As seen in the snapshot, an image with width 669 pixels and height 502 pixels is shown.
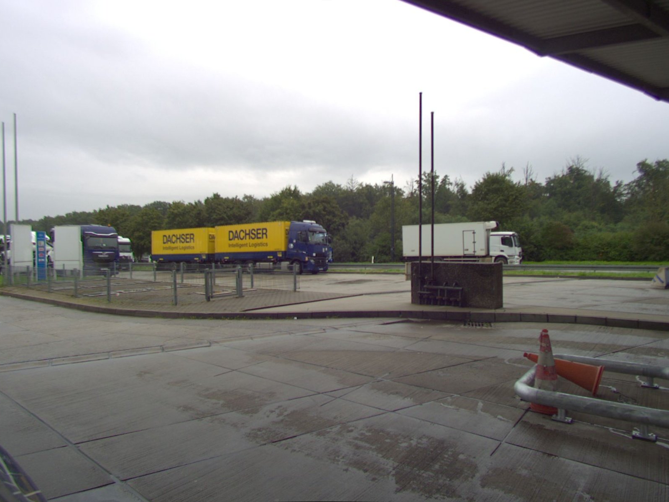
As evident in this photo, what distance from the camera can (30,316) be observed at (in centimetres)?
1088

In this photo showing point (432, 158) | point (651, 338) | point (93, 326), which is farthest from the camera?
point (432, 158)

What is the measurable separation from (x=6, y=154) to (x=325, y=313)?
92.1 ft

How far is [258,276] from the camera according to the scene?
13.2 m

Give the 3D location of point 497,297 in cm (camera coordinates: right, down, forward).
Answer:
(372, 103, 956)

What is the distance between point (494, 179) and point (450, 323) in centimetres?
3873

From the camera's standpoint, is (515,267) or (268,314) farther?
(515,267)

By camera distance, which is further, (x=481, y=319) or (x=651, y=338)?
(x=481, y=319)

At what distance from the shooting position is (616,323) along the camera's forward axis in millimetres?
8147

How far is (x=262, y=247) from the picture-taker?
32744mm

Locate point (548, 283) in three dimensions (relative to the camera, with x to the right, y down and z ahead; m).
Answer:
(9.96, 1.47, 19.58)

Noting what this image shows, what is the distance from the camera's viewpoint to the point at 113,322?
9.72 meters

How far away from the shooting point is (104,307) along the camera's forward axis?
37.2 feet

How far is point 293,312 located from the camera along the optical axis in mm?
9636

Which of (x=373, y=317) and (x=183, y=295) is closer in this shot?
(x=373, y=317)

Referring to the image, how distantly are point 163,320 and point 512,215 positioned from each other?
3985cm

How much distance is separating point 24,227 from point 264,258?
614 inches

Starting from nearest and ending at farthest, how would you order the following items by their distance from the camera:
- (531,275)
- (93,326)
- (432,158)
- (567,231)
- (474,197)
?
1. (93,326)
2. (432,158)
3. (531,275)
4. (567,231)
5. (474,197)

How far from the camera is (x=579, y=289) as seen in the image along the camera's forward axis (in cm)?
1645

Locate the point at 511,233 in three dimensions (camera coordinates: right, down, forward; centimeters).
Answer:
(1461, -140, 3472)

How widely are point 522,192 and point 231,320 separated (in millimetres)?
40456

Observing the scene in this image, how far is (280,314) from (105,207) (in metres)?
78.7

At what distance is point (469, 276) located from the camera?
9.91 m
